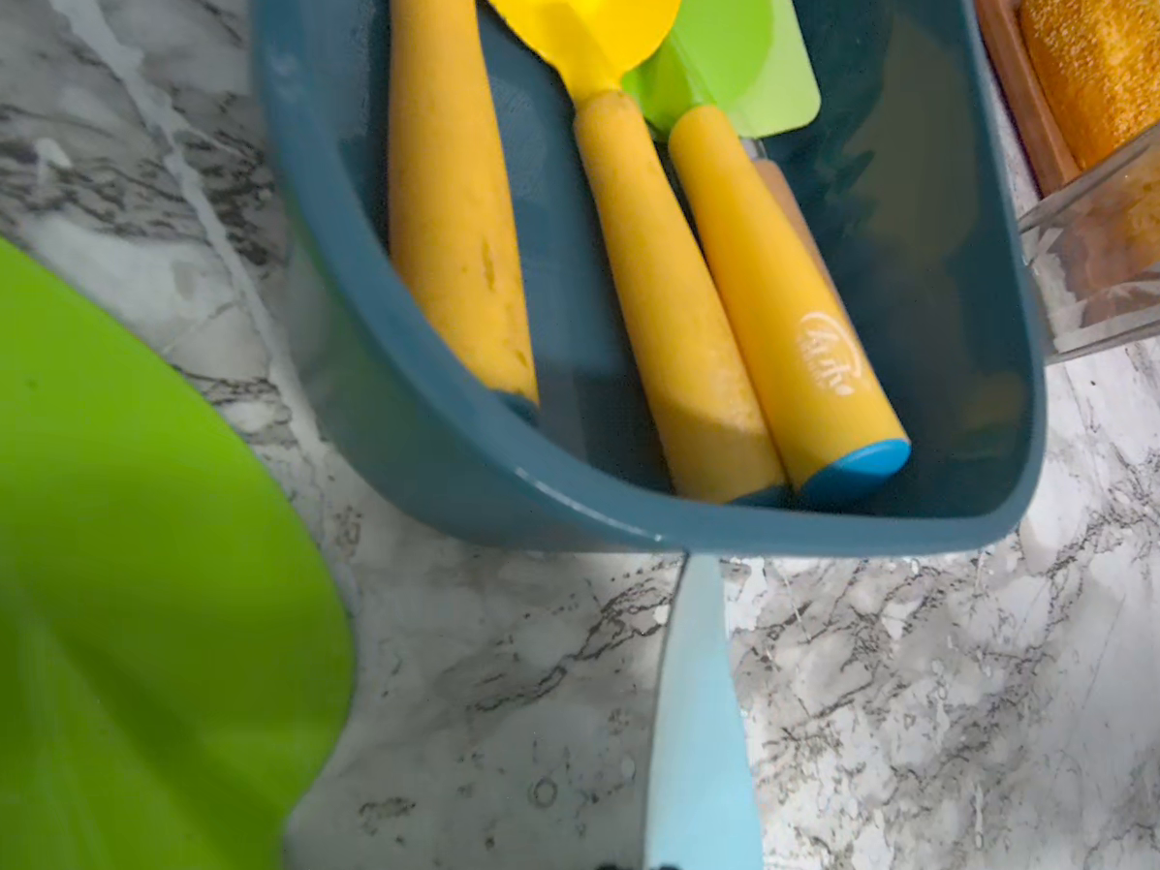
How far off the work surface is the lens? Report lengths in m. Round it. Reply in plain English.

It's 0.12 m up.

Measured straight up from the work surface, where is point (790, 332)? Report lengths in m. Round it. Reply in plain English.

Its height is 0.04 m.

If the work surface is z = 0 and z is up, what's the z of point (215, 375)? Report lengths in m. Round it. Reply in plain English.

It's 0.00 m up.

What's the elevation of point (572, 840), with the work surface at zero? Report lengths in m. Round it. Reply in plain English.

It's 0.00 m up.

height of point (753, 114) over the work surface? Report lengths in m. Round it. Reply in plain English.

It's 0.02 m up.

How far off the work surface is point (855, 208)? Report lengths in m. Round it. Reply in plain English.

Its height is 0.03 m.

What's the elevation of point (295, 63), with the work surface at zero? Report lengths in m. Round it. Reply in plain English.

It's 0.06 m up.

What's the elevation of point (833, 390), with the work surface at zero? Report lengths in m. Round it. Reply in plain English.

Its height is 0.04 m.

